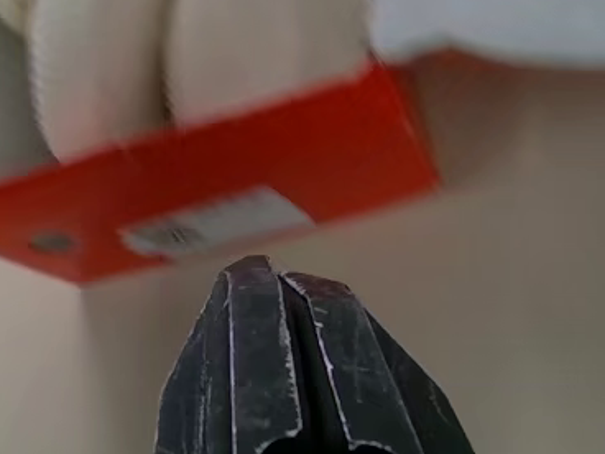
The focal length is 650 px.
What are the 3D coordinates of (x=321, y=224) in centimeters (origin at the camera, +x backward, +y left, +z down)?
(-20.3, -0.6, -0.1)

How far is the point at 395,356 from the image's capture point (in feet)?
0.236

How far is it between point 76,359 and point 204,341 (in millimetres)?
160

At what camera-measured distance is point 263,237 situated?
20.8 cm

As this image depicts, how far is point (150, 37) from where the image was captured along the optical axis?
20.2 cm

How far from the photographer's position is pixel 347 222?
197mm

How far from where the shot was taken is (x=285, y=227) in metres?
0.204

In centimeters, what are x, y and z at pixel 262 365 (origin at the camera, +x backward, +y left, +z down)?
(-6.7, 0.4, 1.4)

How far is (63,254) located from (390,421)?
0.170 meters

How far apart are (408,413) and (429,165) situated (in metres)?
0.127

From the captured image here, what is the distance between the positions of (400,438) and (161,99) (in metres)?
0.160

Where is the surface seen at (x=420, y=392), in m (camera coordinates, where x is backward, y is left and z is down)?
(-0.069, -0.012, 0.017)

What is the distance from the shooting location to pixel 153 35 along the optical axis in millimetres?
203

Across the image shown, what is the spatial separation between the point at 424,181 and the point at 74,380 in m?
0.131

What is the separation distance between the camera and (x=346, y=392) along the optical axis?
6.6 cm

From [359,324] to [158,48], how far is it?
15.4cm

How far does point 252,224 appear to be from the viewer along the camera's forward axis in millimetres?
203

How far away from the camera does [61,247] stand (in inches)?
8.09
